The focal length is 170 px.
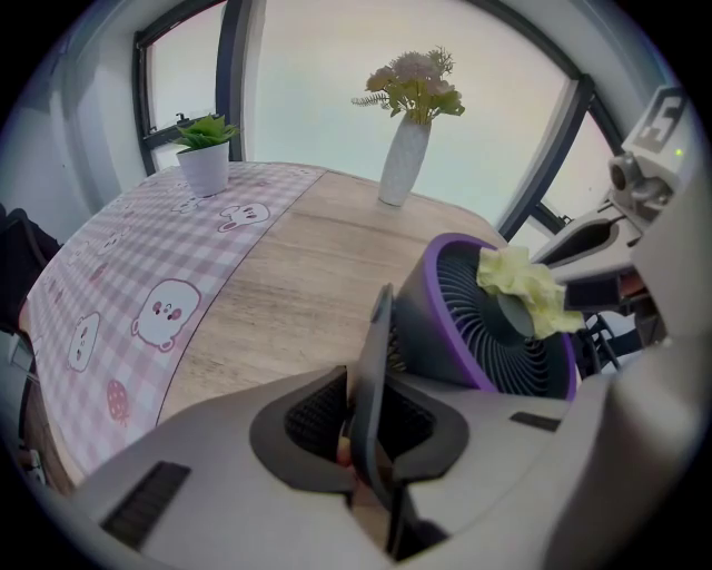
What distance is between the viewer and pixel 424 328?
2.85 inches

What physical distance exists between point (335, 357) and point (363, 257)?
130 mm

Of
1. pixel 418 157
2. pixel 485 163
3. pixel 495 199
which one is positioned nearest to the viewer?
pixel 418 157

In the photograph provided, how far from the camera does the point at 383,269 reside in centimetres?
20.9

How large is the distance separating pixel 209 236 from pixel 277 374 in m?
0.210

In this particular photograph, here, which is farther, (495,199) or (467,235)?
(495,199)

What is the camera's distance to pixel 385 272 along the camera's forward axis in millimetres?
207

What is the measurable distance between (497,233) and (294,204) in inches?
24.54

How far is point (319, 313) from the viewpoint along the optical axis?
0.153 m

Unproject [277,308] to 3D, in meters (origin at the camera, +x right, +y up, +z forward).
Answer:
(-0.072, -0.022, 0.146)

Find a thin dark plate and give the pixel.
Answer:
(381,324)

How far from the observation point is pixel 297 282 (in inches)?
6.70

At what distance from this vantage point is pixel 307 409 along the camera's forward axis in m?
0.068

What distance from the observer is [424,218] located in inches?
13.71

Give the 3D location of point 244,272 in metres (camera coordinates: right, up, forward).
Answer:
(-0.121, 0.014, 0.163)

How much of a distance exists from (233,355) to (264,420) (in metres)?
0.091

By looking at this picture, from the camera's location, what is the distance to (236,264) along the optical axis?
0.548 feet

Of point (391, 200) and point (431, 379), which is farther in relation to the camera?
point (391, 200)
